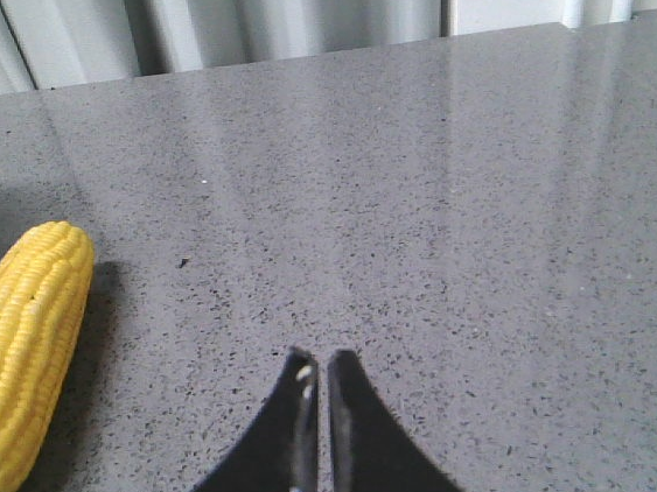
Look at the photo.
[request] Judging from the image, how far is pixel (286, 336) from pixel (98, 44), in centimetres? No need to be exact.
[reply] About 46 cm.
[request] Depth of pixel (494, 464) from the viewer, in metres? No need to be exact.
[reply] About 0.21 m.
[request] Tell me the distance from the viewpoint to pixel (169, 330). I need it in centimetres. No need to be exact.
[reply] About 29 cm.
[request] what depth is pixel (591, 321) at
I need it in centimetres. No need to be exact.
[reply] About 27 cm.
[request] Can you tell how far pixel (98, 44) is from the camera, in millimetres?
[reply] About 597 mm.
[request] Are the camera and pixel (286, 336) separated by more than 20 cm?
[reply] Yes.
